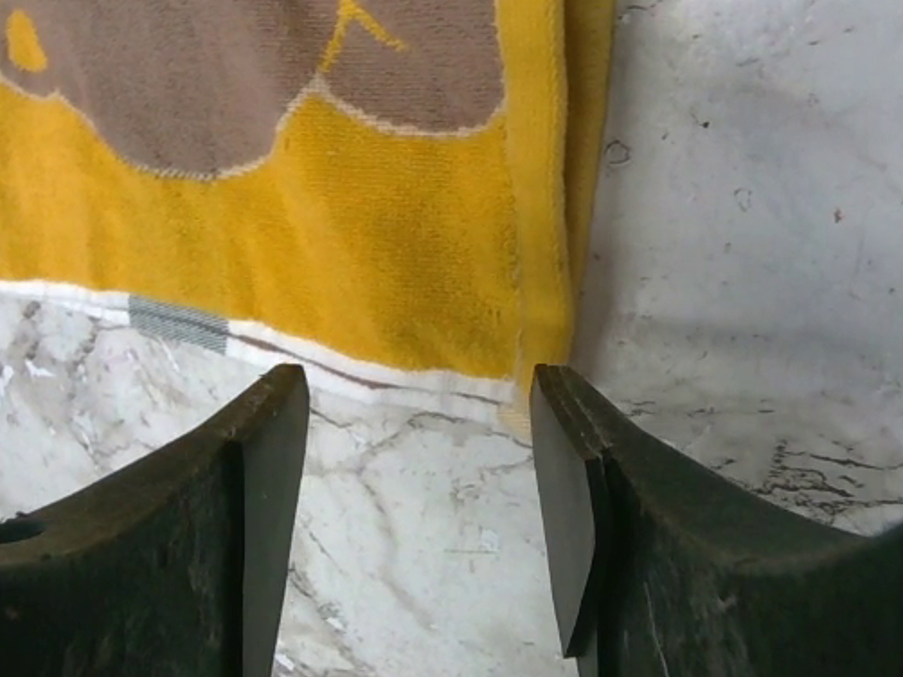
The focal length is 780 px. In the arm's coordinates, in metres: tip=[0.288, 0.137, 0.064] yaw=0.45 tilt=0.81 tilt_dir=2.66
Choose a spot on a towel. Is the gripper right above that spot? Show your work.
Towel: at (214, 116)
Where the gripper would land: (527, 318)
Offset right in the image ≈ -0.097 m
Offset up in the image ≈ 0.046 m
Image right, in the arm's axes = (cos(yaw), sin(yaw)) = (cos(0.45), sin(0.45)) = (0.900, 0.435)
Image up, in the arm's axes = (-sin(yaw), cos(yaw)) = (-0.435, 0.900)
Move = offset right × image right + offset up × image up = -0.097 × (0.900, 0.435) + 0.046 × (-0.435, 0.900) = (-0.107, -0.001) m
Goal = tip + move = (0.288, 0.137) + (-0.107, -0.001) = (0.181, 0.136) m
Distance to move = √((-0.107)² + (-0.001)²) = 0.107 m
Lined up (within 0.02 m)? 0.107 ≥ 0.02, so no
